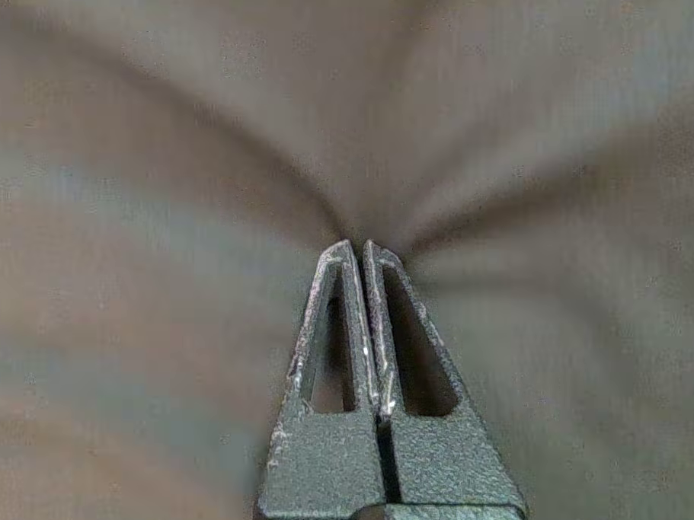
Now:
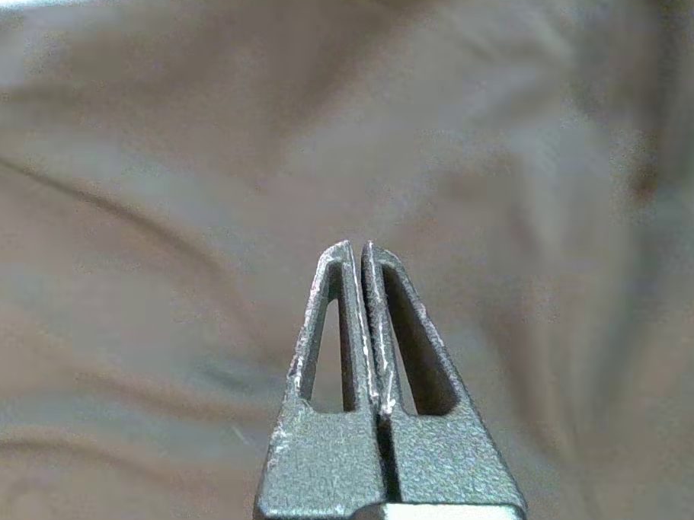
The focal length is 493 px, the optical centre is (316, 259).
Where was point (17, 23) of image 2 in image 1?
out of view
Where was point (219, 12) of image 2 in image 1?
out of view
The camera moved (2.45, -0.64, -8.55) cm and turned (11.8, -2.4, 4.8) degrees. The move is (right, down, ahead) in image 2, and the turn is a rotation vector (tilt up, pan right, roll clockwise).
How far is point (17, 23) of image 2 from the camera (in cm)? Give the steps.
Same point in image 1: out of view, so can't triangulate
Depth by eye: about 19.5 cm
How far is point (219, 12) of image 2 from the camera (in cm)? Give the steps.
Same point in image 1: out of view, so can't triangulate
Depth by eye: about 17.6 cm
